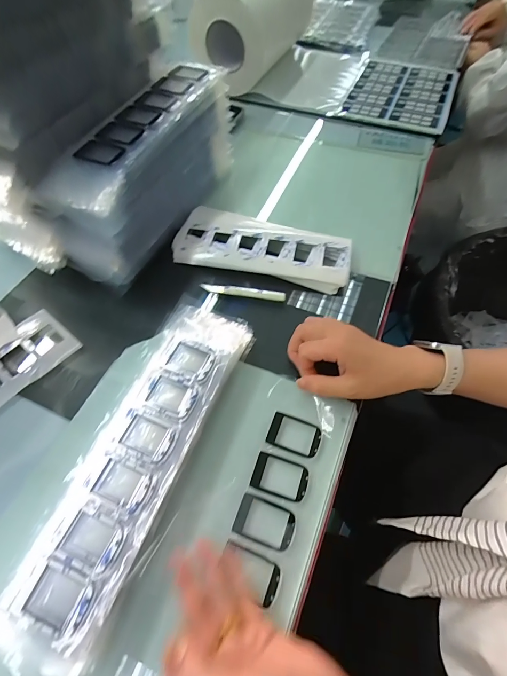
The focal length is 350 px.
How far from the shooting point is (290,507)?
31.6cm

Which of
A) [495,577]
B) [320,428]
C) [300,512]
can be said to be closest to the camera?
[495,577]

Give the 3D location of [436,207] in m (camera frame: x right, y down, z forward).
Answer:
(0.473, -0.335, 0.895)

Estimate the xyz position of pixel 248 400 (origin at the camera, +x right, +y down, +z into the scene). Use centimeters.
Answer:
(-0.5, 6.6, 36.6)

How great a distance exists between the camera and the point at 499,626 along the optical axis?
8.67 inches

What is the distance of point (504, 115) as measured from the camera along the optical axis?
0.802 m

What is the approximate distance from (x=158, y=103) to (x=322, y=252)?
0.283m

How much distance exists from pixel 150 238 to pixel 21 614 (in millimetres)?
408

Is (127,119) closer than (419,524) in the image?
No

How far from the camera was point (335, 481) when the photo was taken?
1.087 feet

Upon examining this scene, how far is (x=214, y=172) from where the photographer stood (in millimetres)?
573

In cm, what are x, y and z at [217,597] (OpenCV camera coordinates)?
(-2.7, 19.7, 26.4)

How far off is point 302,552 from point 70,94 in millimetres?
521

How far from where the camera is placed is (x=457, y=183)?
88.2 centimetres

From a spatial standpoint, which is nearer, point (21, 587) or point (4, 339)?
point (21, 587)

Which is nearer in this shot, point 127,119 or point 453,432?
point 127,119

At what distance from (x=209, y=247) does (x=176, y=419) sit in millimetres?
254

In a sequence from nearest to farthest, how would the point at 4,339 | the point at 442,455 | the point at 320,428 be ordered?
the point at 320,428, the point at 4,339, the point at 442,455

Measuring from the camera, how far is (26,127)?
35.0 cm

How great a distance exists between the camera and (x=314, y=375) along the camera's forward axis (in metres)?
0.361

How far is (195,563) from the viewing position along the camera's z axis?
278 mm

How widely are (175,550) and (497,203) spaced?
3.474 ft

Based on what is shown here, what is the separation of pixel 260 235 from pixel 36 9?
1.030ft
